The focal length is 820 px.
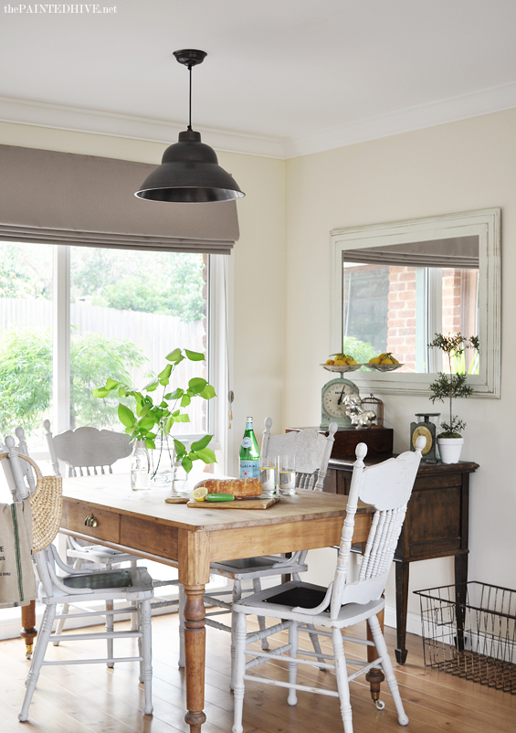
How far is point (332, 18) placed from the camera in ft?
10.1

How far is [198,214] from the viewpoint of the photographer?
464 cm

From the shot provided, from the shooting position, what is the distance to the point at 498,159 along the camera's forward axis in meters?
3.90

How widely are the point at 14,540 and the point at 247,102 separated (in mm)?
2552

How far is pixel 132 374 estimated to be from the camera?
4.58 metres

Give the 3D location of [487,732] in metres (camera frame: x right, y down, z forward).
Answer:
(0.85, 1.35, 3.04)

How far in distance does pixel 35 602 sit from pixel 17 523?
59.2 inches

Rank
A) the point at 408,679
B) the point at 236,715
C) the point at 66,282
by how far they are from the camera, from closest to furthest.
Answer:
the point at 236,715 < the point at 408,679 < the point at 66,282

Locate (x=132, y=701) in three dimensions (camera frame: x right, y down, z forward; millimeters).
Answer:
(-505, 1351, 3314)

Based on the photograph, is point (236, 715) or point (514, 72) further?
point (514, 72)

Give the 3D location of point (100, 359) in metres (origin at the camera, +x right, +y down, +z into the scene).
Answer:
(-0.86, -0.04, 4.50)

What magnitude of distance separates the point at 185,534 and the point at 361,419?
1.78 metres

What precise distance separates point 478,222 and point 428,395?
0.89m

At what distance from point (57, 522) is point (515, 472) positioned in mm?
2149

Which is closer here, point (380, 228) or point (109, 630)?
point (109, 630)

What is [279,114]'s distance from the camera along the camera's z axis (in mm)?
4367

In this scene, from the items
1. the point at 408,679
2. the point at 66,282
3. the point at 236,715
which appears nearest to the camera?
the point at 236,715

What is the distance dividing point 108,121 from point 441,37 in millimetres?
1908

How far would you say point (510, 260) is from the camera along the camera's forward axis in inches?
152

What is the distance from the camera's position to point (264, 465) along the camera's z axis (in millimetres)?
3643

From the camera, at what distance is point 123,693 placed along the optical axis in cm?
341

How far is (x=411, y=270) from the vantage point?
4266mm

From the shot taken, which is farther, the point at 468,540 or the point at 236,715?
the point at 468,540
